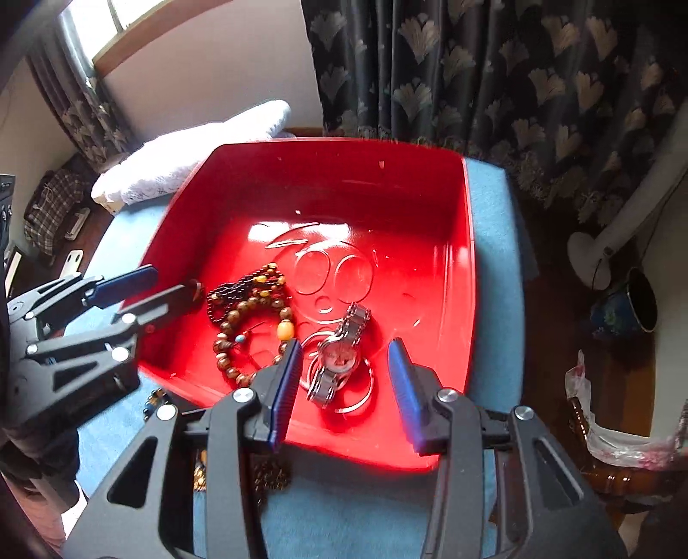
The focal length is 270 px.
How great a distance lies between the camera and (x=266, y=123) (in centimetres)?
28.0

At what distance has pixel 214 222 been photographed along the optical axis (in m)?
0.260

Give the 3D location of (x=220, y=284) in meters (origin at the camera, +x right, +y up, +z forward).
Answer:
(-0.120, -0.002, 0.234)

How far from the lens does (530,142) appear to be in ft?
2.092

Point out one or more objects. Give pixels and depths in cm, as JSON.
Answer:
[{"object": "watch", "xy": [339, 359], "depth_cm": 18.3}, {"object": "brown beads", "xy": [240, 327], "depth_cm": 21.2}, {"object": "tray", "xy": [469, 241], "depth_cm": 15.5}]

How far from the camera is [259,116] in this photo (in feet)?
0.990

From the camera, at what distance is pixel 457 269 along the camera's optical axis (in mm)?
187

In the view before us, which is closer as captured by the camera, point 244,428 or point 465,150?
point 244,428

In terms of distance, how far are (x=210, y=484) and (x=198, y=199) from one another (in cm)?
25.8

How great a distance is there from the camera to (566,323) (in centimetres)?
66.7

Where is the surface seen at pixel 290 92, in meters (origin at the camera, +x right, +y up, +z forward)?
(-0.206, 0.720, 0.794)

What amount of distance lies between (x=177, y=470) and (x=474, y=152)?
37.20 inches

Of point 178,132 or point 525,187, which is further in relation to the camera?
point 525,187

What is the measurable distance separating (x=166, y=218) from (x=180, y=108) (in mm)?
1227

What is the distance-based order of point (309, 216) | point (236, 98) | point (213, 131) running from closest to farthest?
point (309, 216), point (213, 131), point (236, 98)

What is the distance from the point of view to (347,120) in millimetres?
787

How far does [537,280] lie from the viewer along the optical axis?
0.750 meters

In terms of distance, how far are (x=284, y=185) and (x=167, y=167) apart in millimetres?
185
